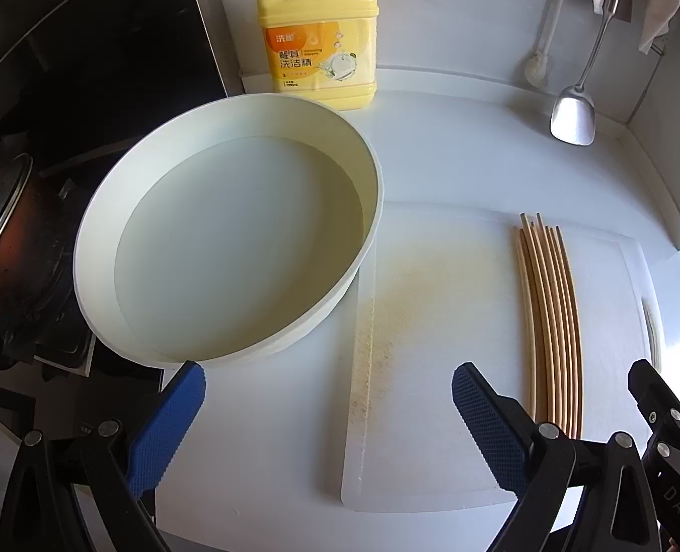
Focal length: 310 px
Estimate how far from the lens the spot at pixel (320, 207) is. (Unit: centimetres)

28.5 centimeters

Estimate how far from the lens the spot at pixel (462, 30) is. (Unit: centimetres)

31.6 centimeters

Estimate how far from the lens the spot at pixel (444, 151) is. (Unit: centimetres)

34.6 centimeters

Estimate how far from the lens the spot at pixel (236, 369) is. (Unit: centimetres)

24.3 centimeters

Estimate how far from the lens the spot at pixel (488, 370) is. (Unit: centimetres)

22.3 centimeters

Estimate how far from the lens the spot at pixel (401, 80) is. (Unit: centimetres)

39.7 centimeters

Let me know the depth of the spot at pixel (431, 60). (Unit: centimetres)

37.1 centimeters

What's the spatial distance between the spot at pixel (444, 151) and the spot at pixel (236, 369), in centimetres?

33.4 centimeters

